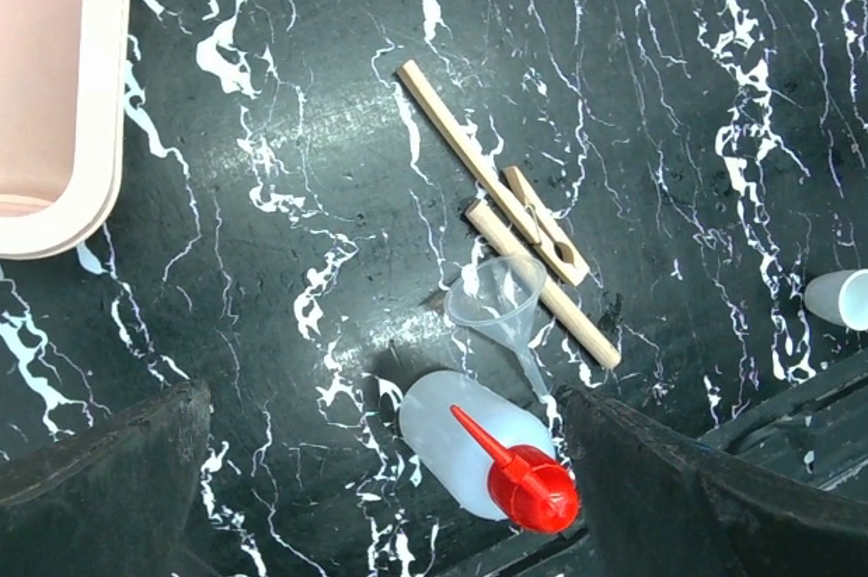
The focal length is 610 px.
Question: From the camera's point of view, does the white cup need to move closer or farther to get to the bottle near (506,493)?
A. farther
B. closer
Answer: B. closer

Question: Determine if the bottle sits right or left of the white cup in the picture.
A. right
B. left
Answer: B. left

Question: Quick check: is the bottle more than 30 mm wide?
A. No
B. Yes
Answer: B. Yes

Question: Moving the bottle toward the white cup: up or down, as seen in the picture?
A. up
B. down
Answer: A. up

